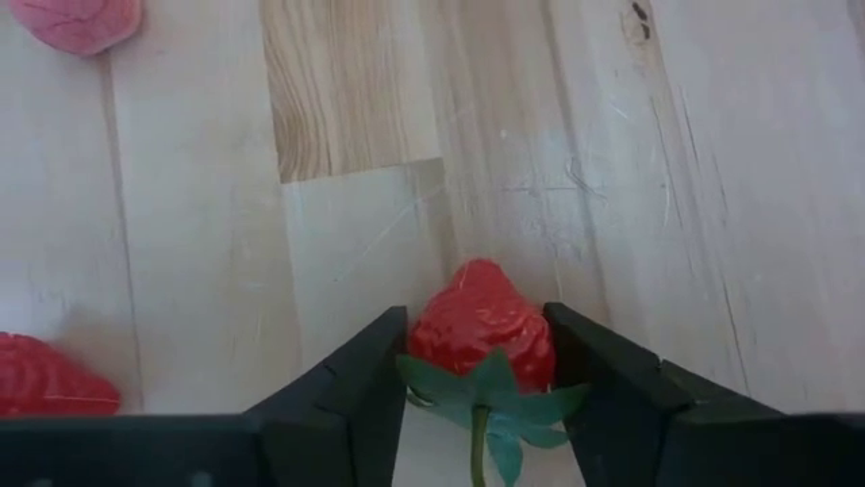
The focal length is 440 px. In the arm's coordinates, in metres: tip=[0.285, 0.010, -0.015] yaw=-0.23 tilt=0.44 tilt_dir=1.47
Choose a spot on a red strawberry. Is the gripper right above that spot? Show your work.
Red strawberry: at (481, 329)
Where the gripper would land: (476, 320)
Offset right in the image ≈ 0.000 m
Offset up in the image ≈ 0.000 m
Image right, in the arm's axes = (cos(yaw), sin(yaw)) = (cos(-0.23), sin(-0.23)) = (0.974, -0.228)
Image up, in the arm's axes = (-sin(yaw), cos(yaw)) = (0.228, 0.974)
Move = offset right · image right + offset up · image up = 0.000 · (0.974, -0.228) + 0.000 · (0.228, 0.974) = (0.000, 0.000) m
Target = tip + move = (0.285, 0.010) + (0.000, 0.000) = (0.285, 0.010) m
Distance to move = √(0.000² + 0.000²) = 0.000 m
Lined up (within 0.02 m)? 0.000 < 0.02, so yes
